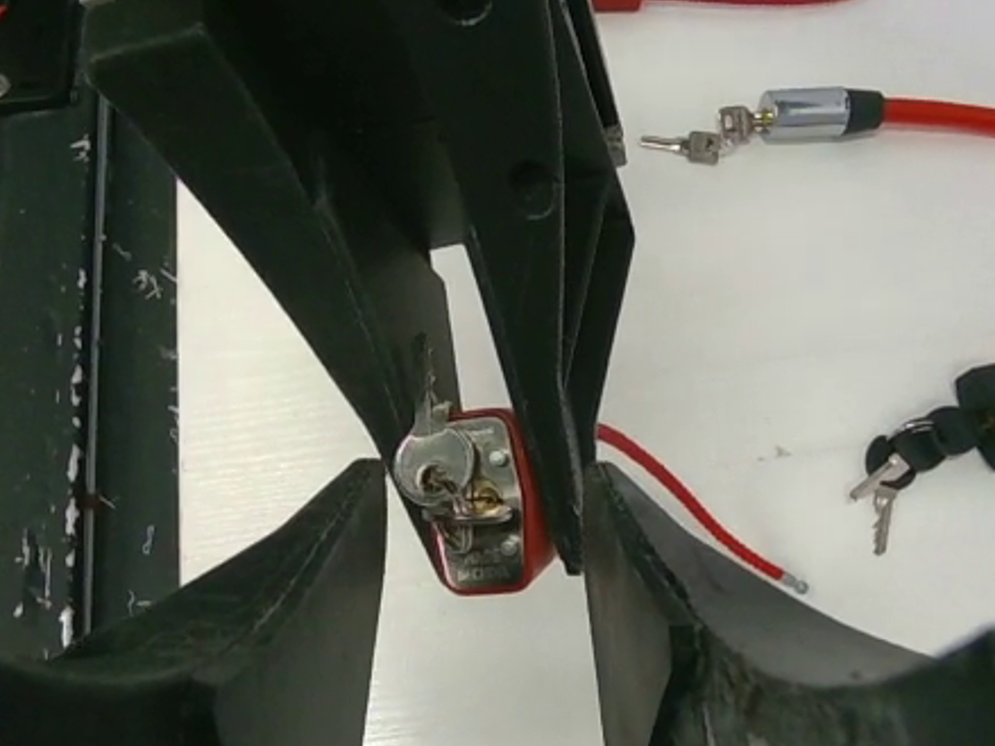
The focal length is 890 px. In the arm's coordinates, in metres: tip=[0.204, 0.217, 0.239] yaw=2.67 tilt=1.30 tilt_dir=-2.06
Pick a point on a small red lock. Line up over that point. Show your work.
Small red lock: at (492, 549)
Going straight down, the gripper lands at: (483, 500)
Error right in the picture ≈ 0.002 m
Error up in the picture ≈ -0.008 m
Picture right, in the arm's axes = (cos(yaw), sin(yaw)) = (cos(2.67), sin(2.67)) = (-0.891, 0.454)
Picture up, in the arm's axes = (-sin(yaw), cos(yaw)) = (-0.454, -0.891)
Move = error right × picture right + error up × picture up = 0.002 × (-0.891, 0.454) + (-0.008) × (-0.454, -0.891) = (0.002, 0.008) m
Target = tip + move = (0.204, 0.217) + (0.002, 0.008) = (0.206, 0.225) m
Distance to move = √(0.002² + 0.008²) = 0.008 m
Lined up already (within 0.02 m)? 0.008 < 0.02, so yes
